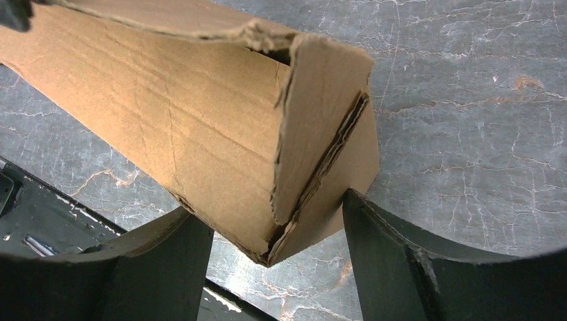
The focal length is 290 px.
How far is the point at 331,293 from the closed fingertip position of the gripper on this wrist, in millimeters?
146

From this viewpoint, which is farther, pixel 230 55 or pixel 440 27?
pixel 440 27

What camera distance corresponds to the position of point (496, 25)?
0.251 meters

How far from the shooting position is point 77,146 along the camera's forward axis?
0.377m

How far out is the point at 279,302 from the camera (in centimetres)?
26.0

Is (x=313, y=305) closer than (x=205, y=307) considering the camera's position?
Yes

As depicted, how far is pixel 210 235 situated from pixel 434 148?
8.05 inches

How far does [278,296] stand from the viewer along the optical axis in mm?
262

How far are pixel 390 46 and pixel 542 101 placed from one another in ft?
0.429

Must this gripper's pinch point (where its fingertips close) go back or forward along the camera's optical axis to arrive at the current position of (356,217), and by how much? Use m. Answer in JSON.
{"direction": "back", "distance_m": 0.028}

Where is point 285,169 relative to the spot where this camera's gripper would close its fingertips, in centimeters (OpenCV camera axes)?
(0.3, -1.4, -6.1)

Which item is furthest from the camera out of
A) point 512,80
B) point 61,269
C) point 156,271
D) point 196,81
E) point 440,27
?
point 440,27

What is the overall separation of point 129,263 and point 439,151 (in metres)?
0.249

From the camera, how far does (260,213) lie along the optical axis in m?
0.092

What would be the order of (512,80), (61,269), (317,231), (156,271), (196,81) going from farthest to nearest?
(512,80) > (317,231) > (196,81) > (156,271) > (61,269)

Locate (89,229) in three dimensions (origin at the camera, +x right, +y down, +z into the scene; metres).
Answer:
(-0.231, 0.082, 0.343)

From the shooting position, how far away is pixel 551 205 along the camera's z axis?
21.5 cm

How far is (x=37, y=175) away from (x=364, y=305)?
46.0cm

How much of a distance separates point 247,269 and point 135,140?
199 mm

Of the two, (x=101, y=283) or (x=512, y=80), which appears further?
(x=512, y=80)

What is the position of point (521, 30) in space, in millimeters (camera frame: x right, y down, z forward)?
(204, -112, 244)

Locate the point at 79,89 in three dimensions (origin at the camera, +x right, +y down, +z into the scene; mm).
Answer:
(-89, -31, 125)

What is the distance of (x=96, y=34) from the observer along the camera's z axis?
0.122 metres

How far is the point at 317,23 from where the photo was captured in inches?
12.00

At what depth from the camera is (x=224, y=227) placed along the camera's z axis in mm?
98

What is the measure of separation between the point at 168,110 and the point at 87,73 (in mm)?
50

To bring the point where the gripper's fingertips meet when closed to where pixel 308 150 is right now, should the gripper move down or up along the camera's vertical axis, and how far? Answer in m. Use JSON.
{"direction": "up", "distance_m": 0.020}
